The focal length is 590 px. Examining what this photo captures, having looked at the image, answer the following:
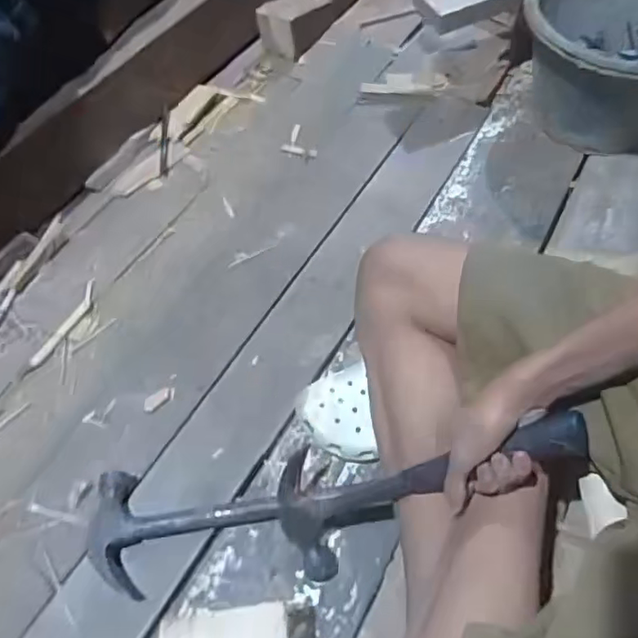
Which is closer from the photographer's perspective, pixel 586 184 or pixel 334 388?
pixel 334 388

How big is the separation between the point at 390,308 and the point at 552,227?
384 millimetres

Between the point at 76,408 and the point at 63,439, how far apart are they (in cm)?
3.7

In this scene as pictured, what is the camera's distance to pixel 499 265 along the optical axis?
56.5 cm

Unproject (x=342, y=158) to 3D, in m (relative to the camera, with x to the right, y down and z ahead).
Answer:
(0.043, -0.258, 0.935)

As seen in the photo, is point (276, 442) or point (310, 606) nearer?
point (310, 606)

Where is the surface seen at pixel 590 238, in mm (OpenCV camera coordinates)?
(399, -118, 811)

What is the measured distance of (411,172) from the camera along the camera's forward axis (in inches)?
35.18

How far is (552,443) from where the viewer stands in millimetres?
477

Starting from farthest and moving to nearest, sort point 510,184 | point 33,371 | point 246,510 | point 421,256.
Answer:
point 510,184 → point 33,371 → point 246,510 → point 421,256

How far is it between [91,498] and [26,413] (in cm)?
13.9

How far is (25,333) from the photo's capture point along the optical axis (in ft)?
2.735

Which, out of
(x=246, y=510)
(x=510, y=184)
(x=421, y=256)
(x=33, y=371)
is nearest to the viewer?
(x=421, y=256)

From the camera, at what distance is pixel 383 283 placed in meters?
0.589

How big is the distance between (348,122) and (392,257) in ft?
1.495

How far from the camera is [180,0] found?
957 millimetres

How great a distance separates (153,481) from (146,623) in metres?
0.135

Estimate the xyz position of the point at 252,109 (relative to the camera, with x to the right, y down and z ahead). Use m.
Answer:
(-0.104, -0.348, 0.989)

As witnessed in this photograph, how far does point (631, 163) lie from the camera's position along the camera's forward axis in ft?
2.833

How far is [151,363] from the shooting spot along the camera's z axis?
0.788m

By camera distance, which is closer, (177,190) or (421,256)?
(421,256)

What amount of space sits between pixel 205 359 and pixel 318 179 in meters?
0.340

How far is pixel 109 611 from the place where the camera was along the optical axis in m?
0.633
